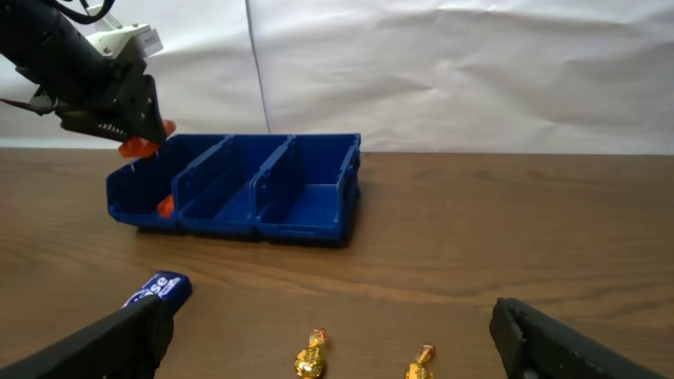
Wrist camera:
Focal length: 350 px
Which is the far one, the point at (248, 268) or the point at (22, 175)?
the point at (22, 175)
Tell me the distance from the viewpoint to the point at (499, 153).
about 56.3cm
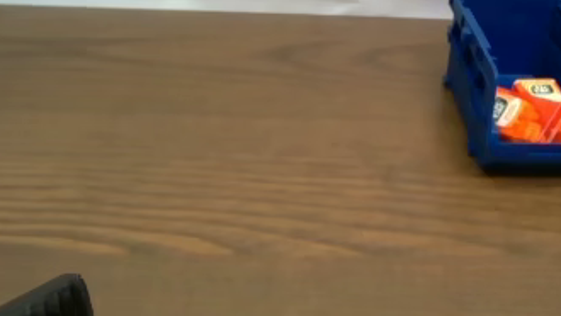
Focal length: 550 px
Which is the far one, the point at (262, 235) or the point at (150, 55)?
the point at (150, 55)
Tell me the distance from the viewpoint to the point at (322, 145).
about 40.2cm
